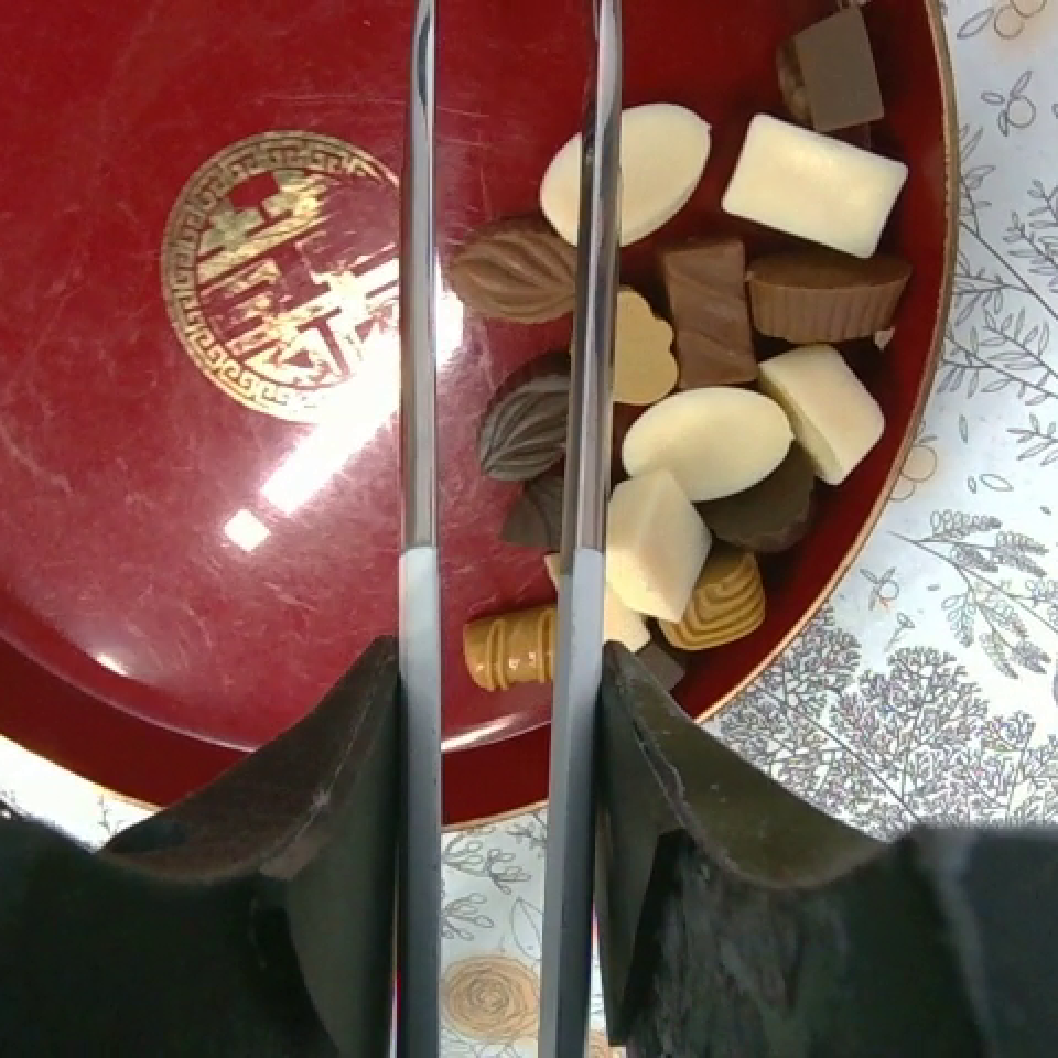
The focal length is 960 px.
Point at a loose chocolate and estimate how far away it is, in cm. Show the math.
Pixel: (686, 441)
Edges: (696, 391), (718, 499)
Apparent size = sqrt((718 - 696)**2 + (499 - 391)**2) = 110 px
True size ~ 2.7 cm
Depth = focal length * true size / apparent size = 960 * 2.7 / 110 = 23.6 cm
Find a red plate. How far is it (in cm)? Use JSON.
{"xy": [5, 552], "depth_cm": 27.0}
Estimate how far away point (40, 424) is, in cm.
25.5
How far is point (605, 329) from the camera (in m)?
0.134
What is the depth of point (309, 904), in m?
0.061
